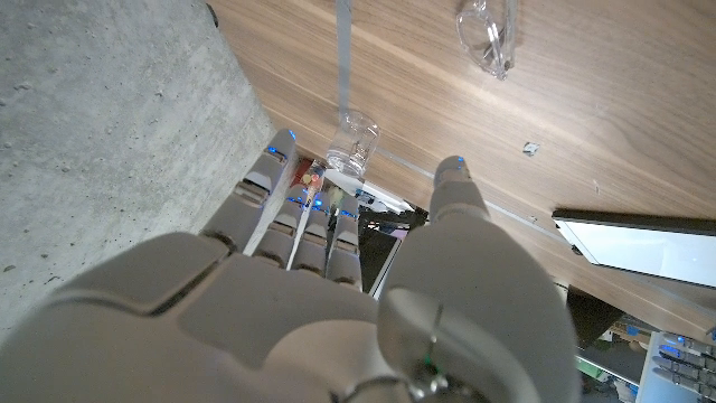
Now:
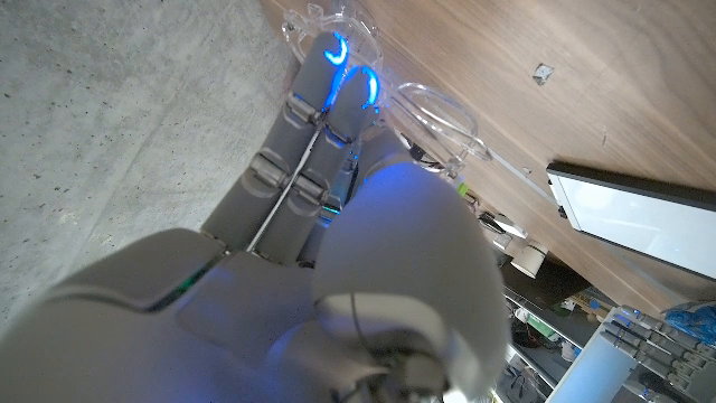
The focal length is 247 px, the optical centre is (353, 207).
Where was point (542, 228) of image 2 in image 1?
[557, 265]
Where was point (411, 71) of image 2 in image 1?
[411, 153]
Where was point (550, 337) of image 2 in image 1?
[599, 377]
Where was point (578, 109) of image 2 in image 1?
[568, 170]
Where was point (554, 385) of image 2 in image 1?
out of view
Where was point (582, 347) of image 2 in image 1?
[637, 384]
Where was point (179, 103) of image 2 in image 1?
[203, 212]
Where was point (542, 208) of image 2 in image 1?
[554, 248]
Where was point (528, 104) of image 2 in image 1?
[523, 169]
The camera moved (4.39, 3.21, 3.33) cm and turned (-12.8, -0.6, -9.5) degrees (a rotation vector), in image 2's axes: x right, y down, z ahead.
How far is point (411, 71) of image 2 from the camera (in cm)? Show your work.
Match in image 1: (411, 153)
Lens distortion: small, but non-square pixels can throw off triangulation
Depth ≈ 41.5 cm
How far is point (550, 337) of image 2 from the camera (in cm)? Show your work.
Match in image 1: (599, 377)
Lens distortion: small, but non-square pixels can throw off triangulation
Depth ≈ 186.2 cm
